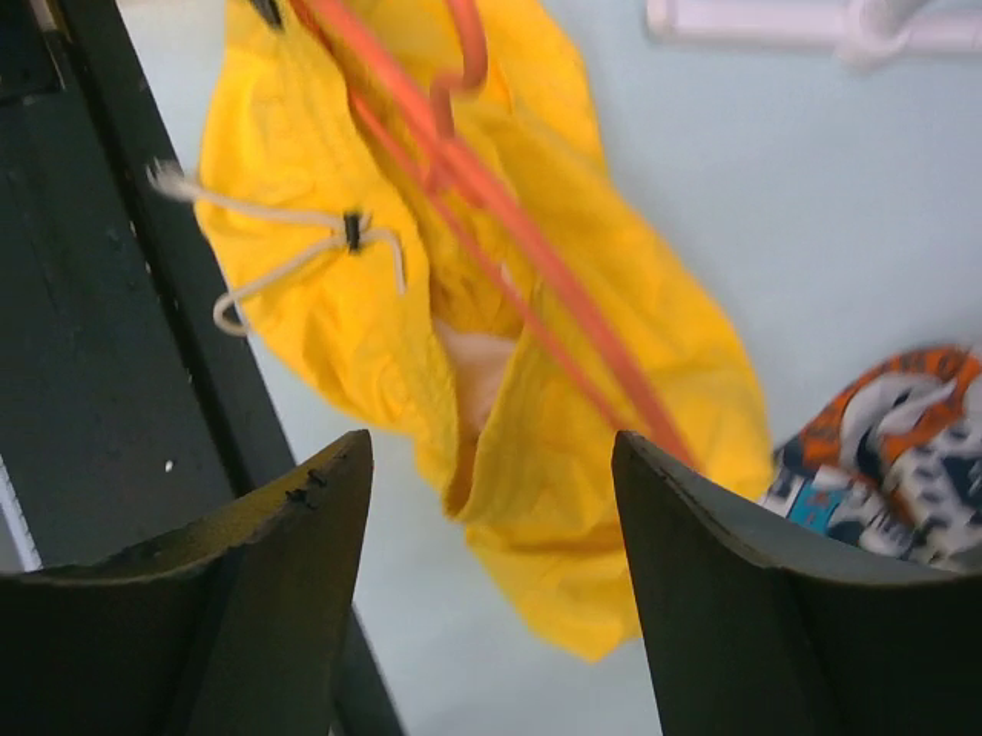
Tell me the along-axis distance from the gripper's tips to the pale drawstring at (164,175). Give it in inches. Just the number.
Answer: 10.9
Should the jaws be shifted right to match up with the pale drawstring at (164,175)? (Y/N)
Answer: N
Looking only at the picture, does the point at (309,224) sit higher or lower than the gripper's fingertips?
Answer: higher
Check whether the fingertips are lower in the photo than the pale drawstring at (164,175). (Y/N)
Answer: Y
